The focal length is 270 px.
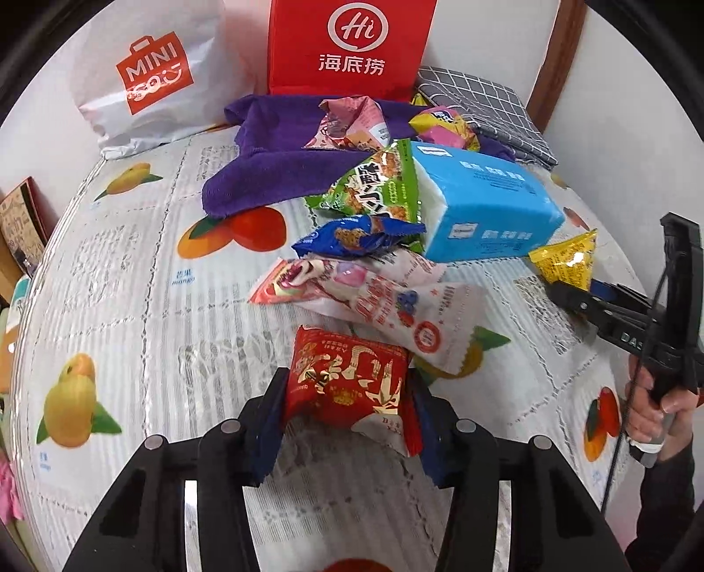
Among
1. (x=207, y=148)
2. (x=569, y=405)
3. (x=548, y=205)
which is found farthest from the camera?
(x=207, y=148)

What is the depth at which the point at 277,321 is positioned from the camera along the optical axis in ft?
0.486

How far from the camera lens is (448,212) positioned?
0.149 meters

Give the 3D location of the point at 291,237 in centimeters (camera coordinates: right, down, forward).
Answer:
(-4.0, -4.8, 18.5)

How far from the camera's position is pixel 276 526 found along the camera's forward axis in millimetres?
90

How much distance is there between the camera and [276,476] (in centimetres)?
10.3

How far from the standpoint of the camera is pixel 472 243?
18.0cm

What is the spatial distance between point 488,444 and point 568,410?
147mm

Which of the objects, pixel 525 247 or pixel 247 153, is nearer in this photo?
pixel 247 153

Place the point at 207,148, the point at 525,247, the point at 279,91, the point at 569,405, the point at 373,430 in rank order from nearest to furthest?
the point at 373,430 < the point at 569,405 < the point at 525,247 < the point at 207,148 < the point at 279,91

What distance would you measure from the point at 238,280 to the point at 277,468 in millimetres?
112

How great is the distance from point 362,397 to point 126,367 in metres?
0.136

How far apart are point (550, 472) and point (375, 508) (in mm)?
84

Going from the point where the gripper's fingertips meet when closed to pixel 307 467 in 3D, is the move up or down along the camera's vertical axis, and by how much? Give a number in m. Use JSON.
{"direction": "down", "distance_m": 0.040}

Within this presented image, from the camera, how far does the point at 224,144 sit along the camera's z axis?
0.828 ft

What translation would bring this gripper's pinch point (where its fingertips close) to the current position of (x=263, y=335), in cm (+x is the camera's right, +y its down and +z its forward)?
(-4.5, -1.8, 1.2)

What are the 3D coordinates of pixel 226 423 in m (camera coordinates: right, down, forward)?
(-0.038, 0.037, 0.073)

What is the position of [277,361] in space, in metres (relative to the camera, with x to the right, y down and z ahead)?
(-0.036, 0.029, 0.136)

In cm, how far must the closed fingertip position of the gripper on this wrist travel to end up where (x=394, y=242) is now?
8.3

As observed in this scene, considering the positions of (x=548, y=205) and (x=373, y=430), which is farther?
(x=548, y=205)

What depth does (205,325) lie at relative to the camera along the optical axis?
0.459 feet

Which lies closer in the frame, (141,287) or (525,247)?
(141,287)

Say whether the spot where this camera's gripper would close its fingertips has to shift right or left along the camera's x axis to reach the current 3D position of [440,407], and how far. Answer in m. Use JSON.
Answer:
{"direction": "right", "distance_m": 0.032}

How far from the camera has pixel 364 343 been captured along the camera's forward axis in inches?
4.24

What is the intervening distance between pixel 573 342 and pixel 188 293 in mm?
296

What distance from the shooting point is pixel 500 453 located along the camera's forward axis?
0.211ft

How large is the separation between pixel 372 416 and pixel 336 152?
0.193 m
